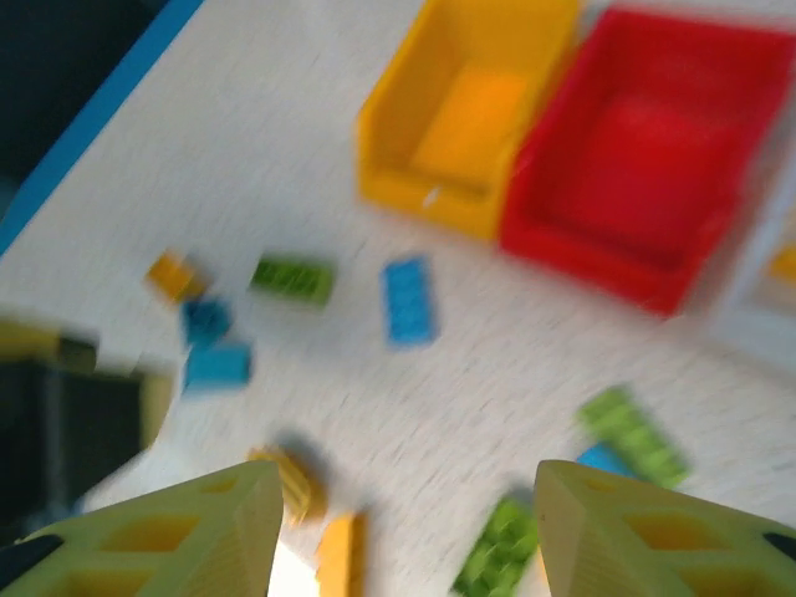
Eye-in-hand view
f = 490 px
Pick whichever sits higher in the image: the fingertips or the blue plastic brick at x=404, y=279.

The blue plastic brick at x=404, y=279 is higher in the image.

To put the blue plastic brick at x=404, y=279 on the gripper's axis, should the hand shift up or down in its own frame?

In the gripper's frame, pointing straight at the blue plastic brick at x=404, y=279 requires the gripper to move down.

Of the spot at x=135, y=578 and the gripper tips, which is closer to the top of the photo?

The gripper tips are nearer the top of the photo than the spot at x=135, y=578.

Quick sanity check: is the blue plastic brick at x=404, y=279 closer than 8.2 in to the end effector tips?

nope

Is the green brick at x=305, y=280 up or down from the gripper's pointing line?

In the end effector's frame, the vertical direction toward the green brick at x=305, y=280 is down.

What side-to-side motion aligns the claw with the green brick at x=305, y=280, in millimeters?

For the fingers to line up with the green brick at x=305, y=280, the hand should shift 79 mm to the left.

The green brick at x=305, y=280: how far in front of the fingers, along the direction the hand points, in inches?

The along-axis distance from the fingertips to the green brick at x=305, y=280 works out to 11.4 in.

